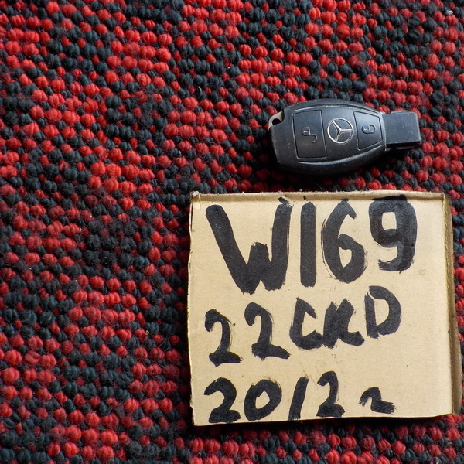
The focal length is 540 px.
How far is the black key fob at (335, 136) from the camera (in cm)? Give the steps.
Endpoints: (271, 144), (419, 124)
Actual size ≈ 7.6 cm
Size in the image = sqrt((419 - 271)^2 + (144 - 124)^2) = 149 px
Depth = focal length * actual size / size in the image = 540 * 7.6 / 149 = 27.5 cm
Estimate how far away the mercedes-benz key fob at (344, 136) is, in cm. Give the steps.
Endpoints: (269, 136), (421, 136)
Actual size ≈ 7.7 cm
Size in the image = 421 - 269 = 152 px
Depth = focal length * actual size / size in the image = 540 * 7.7 / 152 = 27.4 cm
